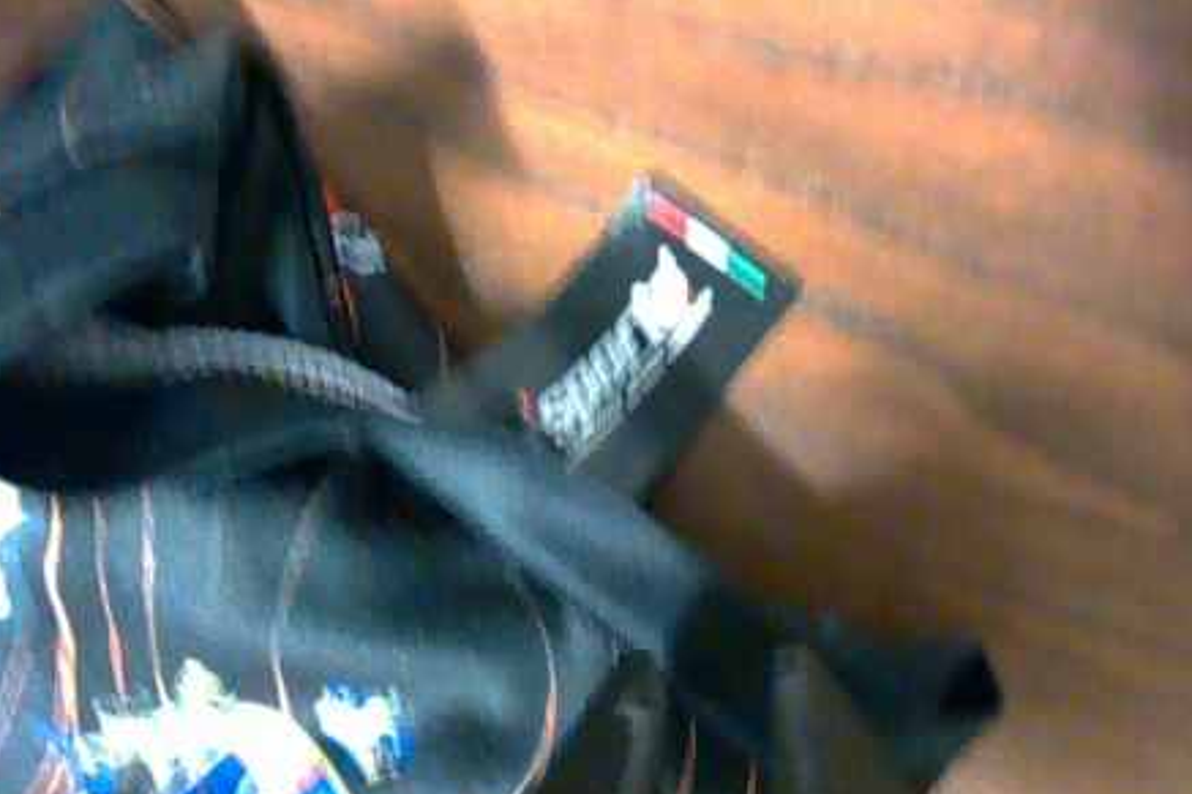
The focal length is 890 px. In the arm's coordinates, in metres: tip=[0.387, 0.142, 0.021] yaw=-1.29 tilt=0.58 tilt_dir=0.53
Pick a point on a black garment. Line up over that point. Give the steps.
Black garment: pixel (257, 607)
Going straight down, the gripper lands at: (746, 670)
Offset right in the image: about -0.071 m
Offset up in the image: about 0.008 m
Image right, in the arm's axes = (cos(yaw), sin(yaw)) = (cos(-1.29), sin(-1.29)) = (0.277, -0.961)
Image up, in the arm's axes = (-sin(yaw), cos(yaw)) = (0.961, 0.277)
Move = offset right * image right + offset up * image up = -0.071 * (0.277, -0.961) + 0.008 * (0.961, 0.277) = (-0.012, 0.070) m
Target = tip + move = (0.387, 0.142) + (-0.012, 0.070) = (0.375, 0.212) m
Distance to move = sqrt((-0.012)^2 + 0.070^2) = 0.071 m
Already lined up (within 0.02 m)? 0.071 >= 0.02, so no
